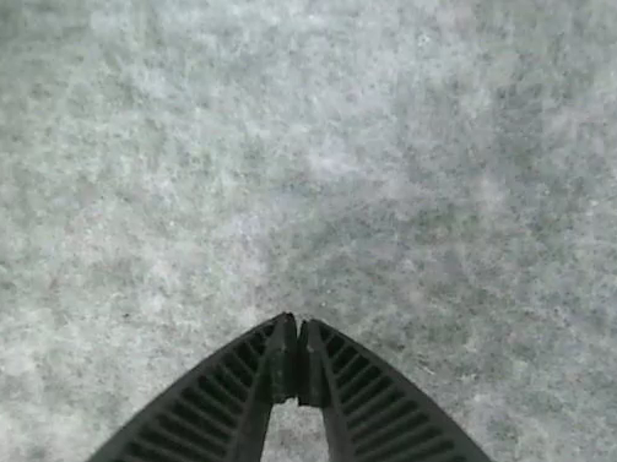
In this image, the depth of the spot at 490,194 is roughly 134 mm.
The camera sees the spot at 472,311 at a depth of 136 mm.
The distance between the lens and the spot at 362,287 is 135 mm.
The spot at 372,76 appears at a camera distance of 131 mm.
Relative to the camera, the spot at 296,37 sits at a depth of 130 mm.
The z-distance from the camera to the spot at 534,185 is 134 mm.
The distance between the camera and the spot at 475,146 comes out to 133 mm.
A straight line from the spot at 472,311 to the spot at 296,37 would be 78 mm long.
